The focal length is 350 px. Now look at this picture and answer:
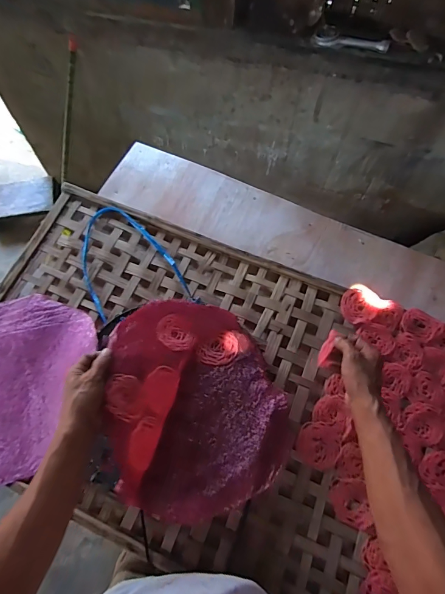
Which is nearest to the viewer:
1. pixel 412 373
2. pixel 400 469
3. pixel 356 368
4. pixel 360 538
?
pixel 400 469

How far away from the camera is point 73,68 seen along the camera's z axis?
3.516 ft

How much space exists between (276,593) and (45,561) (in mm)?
355

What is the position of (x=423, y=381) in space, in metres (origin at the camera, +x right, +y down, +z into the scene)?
(0.384, 0.162, 0.677)

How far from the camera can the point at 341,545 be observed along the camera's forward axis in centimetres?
58.0

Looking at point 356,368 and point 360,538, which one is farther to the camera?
point 360,538

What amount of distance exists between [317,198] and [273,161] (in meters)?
0.242

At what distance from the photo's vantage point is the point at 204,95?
1105 mm

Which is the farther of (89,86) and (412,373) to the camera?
(89,86)

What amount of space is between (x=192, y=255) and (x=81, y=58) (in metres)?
0.751

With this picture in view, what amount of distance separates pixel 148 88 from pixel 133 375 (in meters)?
0.982

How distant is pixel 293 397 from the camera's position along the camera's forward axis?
675 millimetres

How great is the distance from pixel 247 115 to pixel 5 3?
2.519 feet

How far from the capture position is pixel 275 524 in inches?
23.14

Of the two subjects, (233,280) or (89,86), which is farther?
(89,86)

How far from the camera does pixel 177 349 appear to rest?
64.5 cm

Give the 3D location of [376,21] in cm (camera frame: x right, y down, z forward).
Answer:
(39.9, -71.5, 92.1)

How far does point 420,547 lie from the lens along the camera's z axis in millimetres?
370

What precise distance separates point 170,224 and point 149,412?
0.421 meters

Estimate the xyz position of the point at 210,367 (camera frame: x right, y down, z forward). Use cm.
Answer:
(-2.4, 13.4, 67.0)

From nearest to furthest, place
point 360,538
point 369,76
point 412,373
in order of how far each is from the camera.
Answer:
point 360,538 < point 412,373 < point 369,76

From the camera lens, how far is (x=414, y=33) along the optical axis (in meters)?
0.908

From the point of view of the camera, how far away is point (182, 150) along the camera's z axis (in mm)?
1301
